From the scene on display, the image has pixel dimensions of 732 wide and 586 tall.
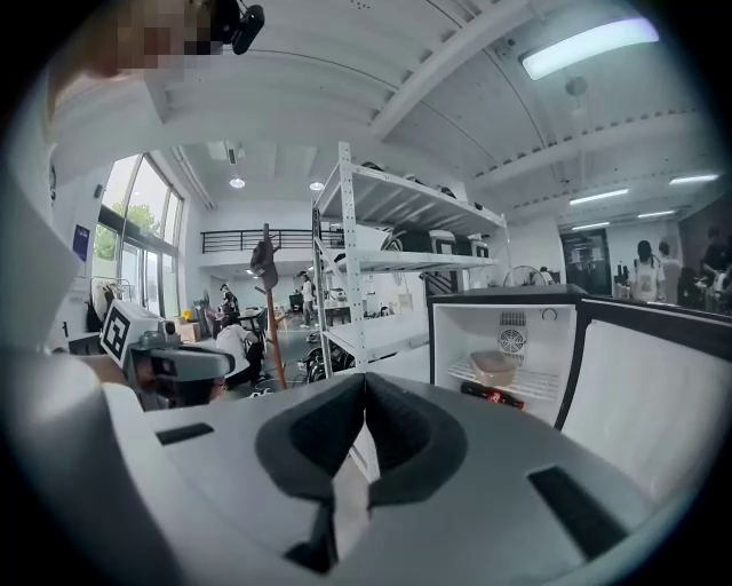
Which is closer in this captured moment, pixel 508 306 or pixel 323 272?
pixel 508 306

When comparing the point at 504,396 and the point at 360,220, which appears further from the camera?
the point at 360,220

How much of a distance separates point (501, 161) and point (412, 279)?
3022 mm

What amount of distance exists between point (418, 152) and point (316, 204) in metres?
1.52

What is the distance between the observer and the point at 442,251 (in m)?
1.24

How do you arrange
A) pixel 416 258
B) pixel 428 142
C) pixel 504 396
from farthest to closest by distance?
pixel 428 142
pixel 416 258
pixel 504 396

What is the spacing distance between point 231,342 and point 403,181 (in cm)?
209.4

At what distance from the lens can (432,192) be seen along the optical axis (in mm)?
954

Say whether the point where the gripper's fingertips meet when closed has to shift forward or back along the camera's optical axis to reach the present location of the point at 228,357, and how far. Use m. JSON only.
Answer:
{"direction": "forward", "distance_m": 0.065}

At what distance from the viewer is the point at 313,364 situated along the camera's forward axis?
1.47m

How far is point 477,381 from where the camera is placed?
43.1 cm

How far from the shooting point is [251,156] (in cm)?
308.5

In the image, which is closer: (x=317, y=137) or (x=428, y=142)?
(x=317, y=137)

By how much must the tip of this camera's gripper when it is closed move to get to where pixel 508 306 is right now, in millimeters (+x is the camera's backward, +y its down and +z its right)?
(-226, -15, 338)

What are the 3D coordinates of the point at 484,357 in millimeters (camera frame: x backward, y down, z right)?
(-483, 224, 393)

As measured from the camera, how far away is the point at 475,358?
487 millimetres

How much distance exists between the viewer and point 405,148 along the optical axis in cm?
157.9

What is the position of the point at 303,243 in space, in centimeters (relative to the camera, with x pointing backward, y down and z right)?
(-591.4, -168.8, -222.9)

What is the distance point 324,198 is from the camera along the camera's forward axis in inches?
40.49

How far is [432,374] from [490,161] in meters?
2.90

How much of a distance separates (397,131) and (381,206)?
3.712 ft

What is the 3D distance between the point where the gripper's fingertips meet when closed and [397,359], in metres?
1.45

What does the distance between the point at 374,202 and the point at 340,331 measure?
0.89 metres

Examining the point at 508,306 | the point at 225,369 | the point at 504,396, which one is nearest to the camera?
the point at 225,369

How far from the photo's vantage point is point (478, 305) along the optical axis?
1.299ft

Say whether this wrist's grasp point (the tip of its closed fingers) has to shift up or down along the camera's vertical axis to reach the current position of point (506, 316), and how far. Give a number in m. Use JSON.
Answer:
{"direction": "down", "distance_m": 0.037}

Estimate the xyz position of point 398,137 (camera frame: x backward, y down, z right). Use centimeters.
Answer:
(-151.6, -167.1, 36.4)
